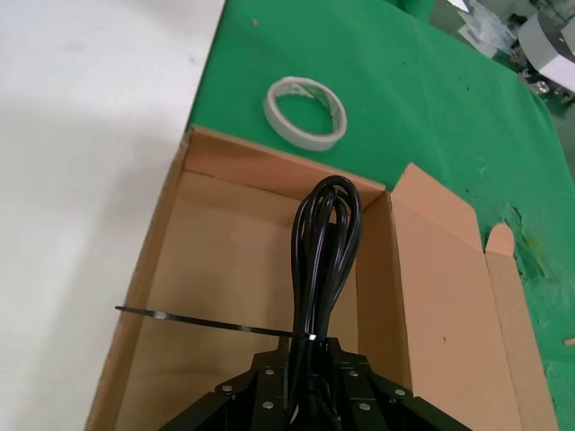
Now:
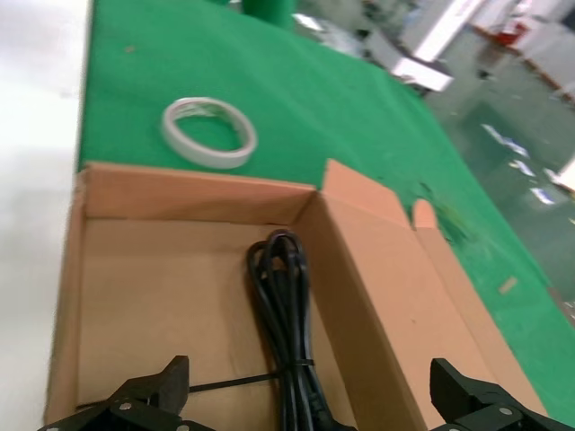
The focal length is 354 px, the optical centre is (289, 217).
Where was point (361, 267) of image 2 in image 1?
[406, 273]
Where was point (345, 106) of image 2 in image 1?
[453, 108]
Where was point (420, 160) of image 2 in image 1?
[520, 181]
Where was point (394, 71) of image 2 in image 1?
[541, 71]
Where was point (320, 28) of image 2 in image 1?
[465, 8]
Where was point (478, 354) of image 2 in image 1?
[510, 394]
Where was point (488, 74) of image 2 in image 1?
out of view
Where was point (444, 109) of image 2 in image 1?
out of view
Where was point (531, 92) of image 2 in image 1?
out of view
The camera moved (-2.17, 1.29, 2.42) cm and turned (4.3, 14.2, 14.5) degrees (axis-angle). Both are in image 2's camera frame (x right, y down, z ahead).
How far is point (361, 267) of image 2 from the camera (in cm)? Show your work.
In image 1: (406, 273)
Lens distortion: small
Without the rotation = (406, 273) rotated by (-4.3, -14.2, -14.5) degrees = (329, 278)
Shift in x = 329 - 361 = -32 px
Pixels from centre = 329 - 289 = 40 px
Depth = (focal length * move right - pixels from centre * move ahead) / shift = (354 * (-2.17) - 40 * 2.42) / (-32) = (-768.18 - 96.8) / (-32) = -864.98 / (-32) = 27.0 cm
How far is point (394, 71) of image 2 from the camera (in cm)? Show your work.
In image 1: (541, 71)
Lens distortion: small
Without the rotation = (541, 71) rotated by (-4.3, -14.2, -14.5) degrees = (389, 76)
Shift in x = 389 - 394 = -5 px, too small to triangulate
Depth ≈ 266.1 cm
